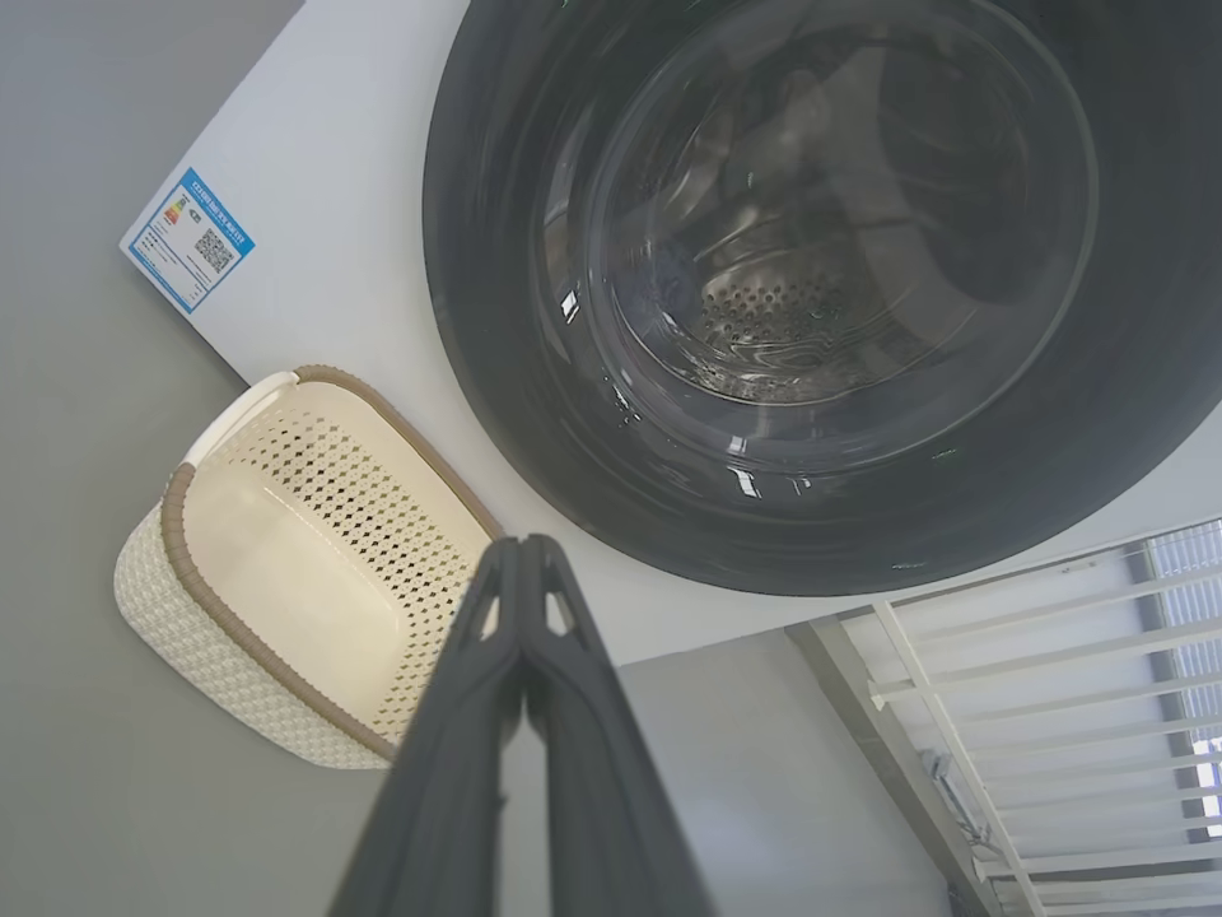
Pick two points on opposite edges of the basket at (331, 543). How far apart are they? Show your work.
True span ~ 23.8 cm
Edges: (221, 705), (410, 428)
Apparent span = sqrt((410 - 221)**2 + (705 - 428)**2) = 335 px
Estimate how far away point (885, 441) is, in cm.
42.6
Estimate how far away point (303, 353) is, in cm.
51.0
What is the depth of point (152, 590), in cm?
37.1
